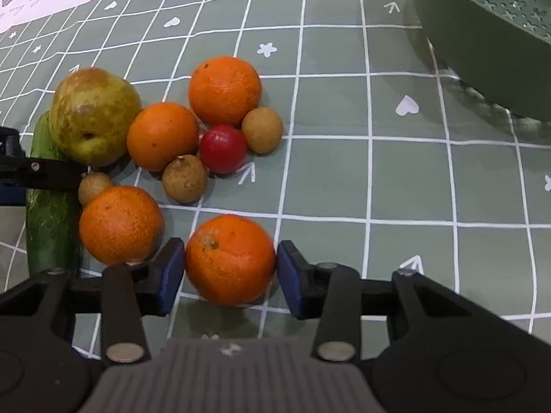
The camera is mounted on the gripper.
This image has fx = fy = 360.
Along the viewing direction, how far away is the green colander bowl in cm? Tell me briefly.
Approximately 20.8 centimetres.
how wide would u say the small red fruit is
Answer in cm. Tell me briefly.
2.6 centimetres wide.
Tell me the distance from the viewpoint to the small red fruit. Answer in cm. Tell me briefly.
19.6 centimetres from the camera.
